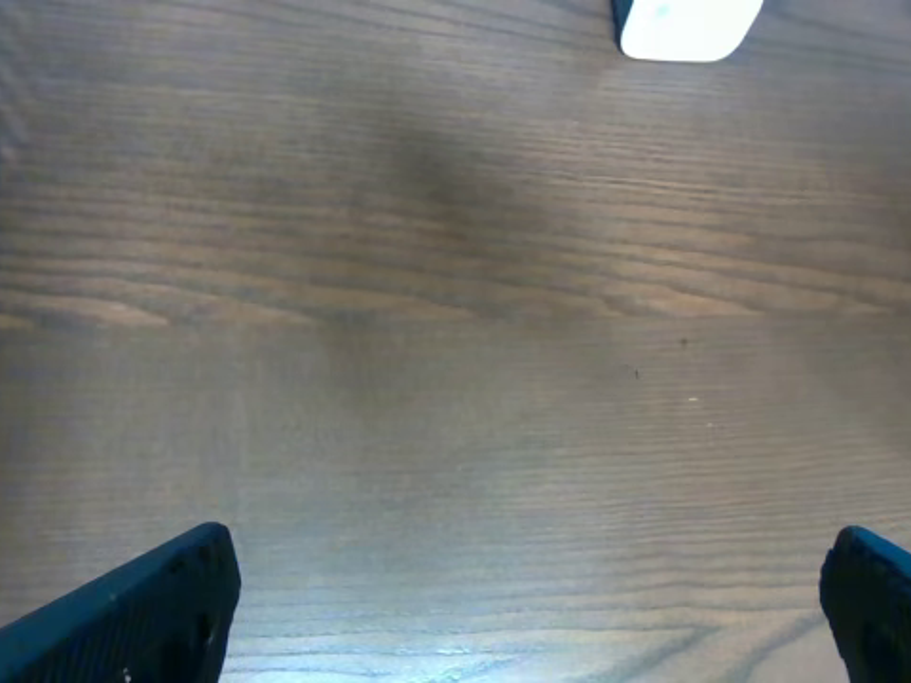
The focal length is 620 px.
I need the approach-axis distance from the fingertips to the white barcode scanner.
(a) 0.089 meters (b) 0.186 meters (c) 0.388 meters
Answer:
(c) 0.388 meters
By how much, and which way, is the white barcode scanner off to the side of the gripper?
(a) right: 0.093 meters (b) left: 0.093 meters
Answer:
(a) right: 0.093 meters
